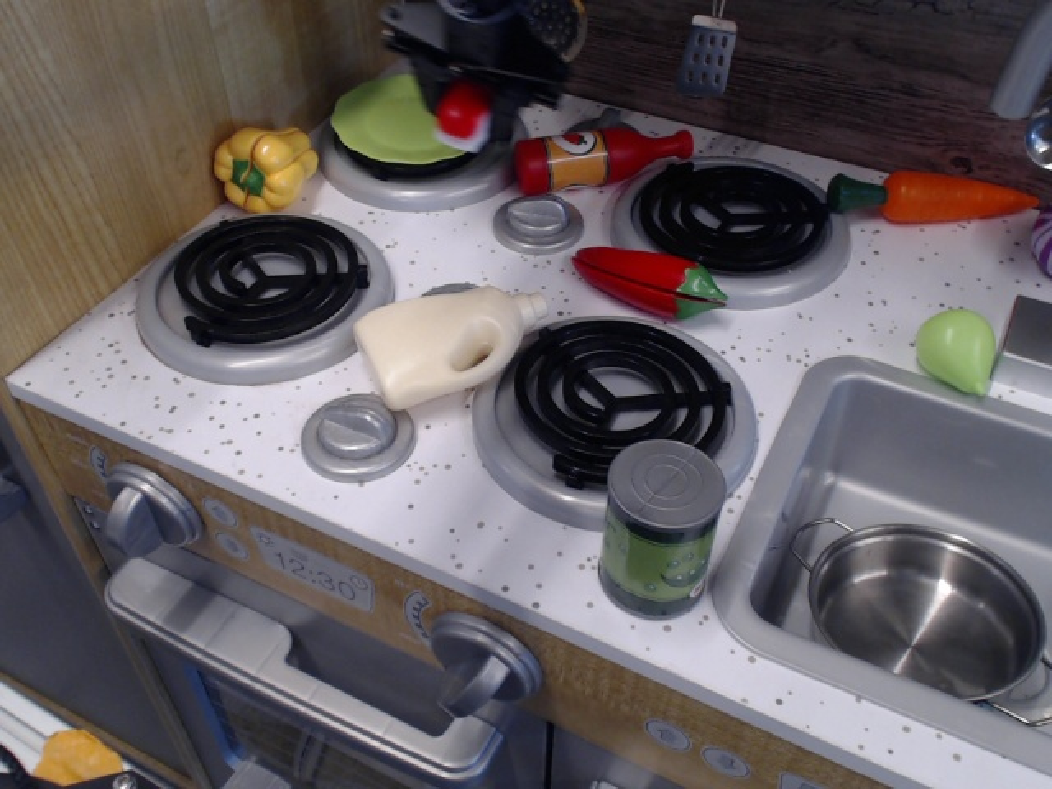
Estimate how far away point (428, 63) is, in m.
0.527
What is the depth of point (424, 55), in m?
0.527
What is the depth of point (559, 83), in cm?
51.6
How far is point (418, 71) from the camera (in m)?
0.534
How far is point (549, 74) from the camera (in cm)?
51.5
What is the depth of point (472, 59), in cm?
51.3
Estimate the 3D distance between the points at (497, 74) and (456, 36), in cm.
4.0
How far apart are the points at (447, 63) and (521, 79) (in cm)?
4.2
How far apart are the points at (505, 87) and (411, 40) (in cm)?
5.6
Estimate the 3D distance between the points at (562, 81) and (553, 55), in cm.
1.5
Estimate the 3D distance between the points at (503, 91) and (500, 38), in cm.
4.1
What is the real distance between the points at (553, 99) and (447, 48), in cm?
6.3
